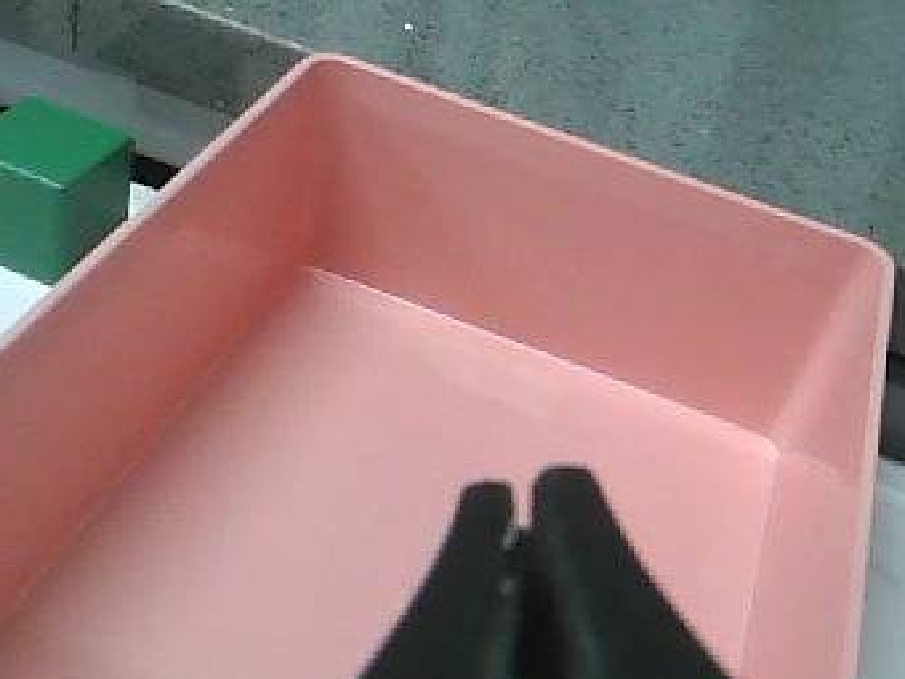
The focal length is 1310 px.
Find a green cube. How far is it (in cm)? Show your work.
Pixel: (38, 174)
Edges: (6, 264), (67, 111)
Size in pixels = sqrt((67 - 6)^2 + (264 - 111)^2) = 165 px
Physical size: about 6.6 cm
Depth = focal length * physical size / size in pixels = 1310 * 6.6 / 165 = 52.4 cm
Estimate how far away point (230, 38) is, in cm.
53.7
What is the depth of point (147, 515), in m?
0.435
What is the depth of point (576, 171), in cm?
50.6
